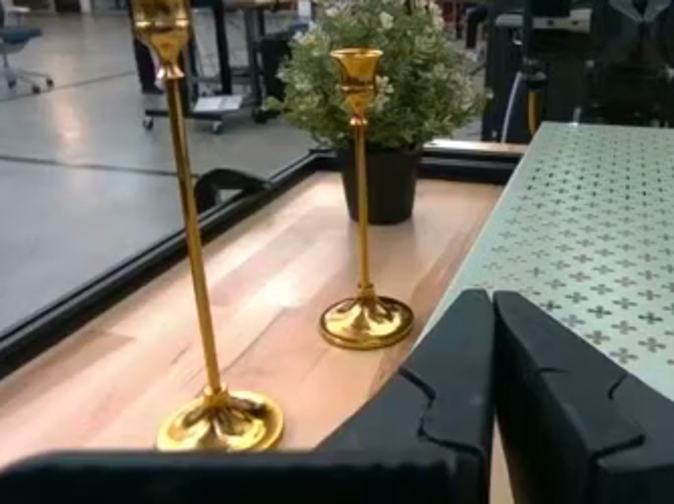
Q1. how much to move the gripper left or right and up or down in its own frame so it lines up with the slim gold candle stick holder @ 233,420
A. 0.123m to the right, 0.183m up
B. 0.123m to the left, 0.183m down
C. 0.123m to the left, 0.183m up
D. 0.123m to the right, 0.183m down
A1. B. 0.123m to the left, 0.183m down

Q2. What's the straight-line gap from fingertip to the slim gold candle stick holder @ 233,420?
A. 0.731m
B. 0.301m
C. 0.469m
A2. B. 0.301m

